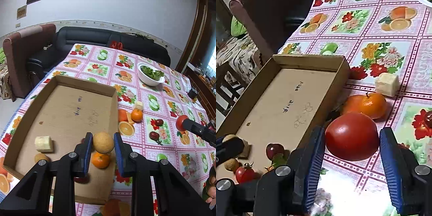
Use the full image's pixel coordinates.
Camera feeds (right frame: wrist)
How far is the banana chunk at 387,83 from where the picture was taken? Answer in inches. In camera coordinates, the banana chunk at 387,83 has a depth of 10.4 in.
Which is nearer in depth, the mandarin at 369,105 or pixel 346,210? Of the mandarin at 369,105 and pixel 346,210, the shallower in depth is pixel 346,210.
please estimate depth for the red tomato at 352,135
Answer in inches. The distance between the lens and the red tomato at 352,135 is 4.7 in.
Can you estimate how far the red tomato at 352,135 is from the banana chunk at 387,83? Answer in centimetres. A straight line from the banana chunk at 387,83 to the red tomato at 352,135 would be 16.6 cm long.
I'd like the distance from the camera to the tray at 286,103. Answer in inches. The distance from the camera to the tray at 286,103 is 15.0 in.
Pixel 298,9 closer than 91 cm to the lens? nope
